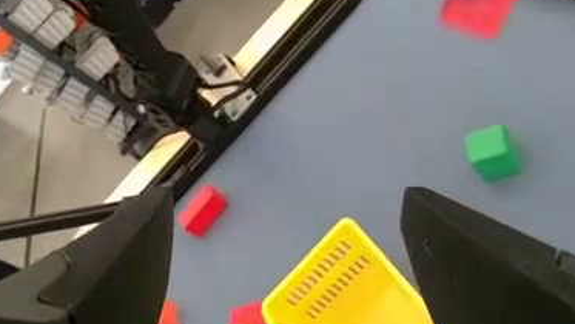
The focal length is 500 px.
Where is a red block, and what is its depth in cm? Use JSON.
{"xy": [201, 213], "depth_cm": 63.8}
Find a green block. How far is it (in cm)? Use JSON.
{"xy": [492, 156], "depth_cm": 39.0}
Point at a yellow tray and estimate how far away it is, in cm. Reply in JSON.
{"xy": [346, 298], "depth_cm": 44.1}
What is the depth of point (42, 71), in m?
2.601
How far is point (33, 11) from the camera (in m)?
2.465
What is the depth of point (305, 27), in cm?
73.1
